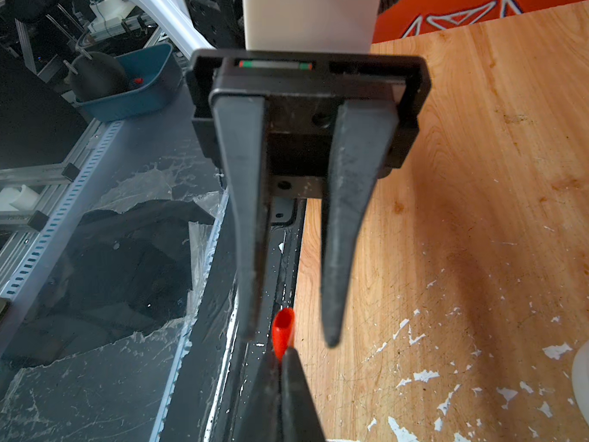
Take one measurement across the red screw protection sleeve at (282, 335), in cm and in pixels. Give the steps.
Real size: about 1.7 cm
Opposite edges: (281, 360), (284, 308)
Size in pixels = sqrt((284 - 281)^2 + (360 - 308)^2) = 52 px
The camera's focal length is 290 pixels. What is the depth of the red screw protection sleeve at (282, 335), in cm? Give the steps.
Distance from the camera = focal length * real size / size in pixels = 290 * 1.7 / 52 = 9.5 cm
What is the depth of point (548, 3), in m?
0.495
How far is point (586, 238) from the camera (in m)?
0.274
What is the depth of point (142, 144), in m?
0.593
